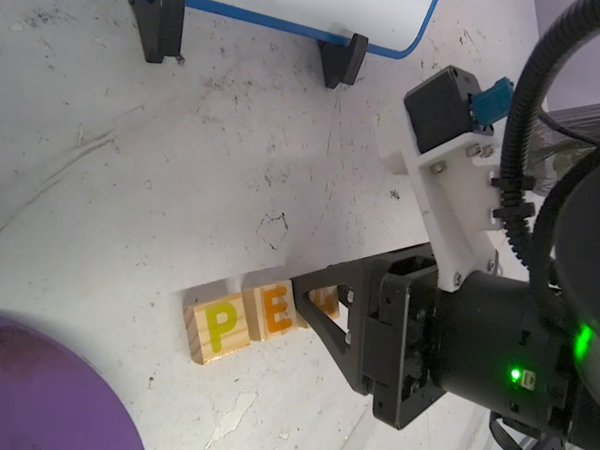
Input: If someone viewed this photo upside down, would the purple scoop @ (23, 406) look higher than the block @ (217, 333) to them?
Output: Yes
Input: A tight bounding box around the purple scoop @ (23, 406) must grow to also include the block @ (217, 333). Which side edge has to be pushed outward, the right or left one?
Output: Right
Input: Which appears later when sweeping across the photo from left to right, the block @ (217, 333) or the purple scoop @ (23, 406)?
Output: The block
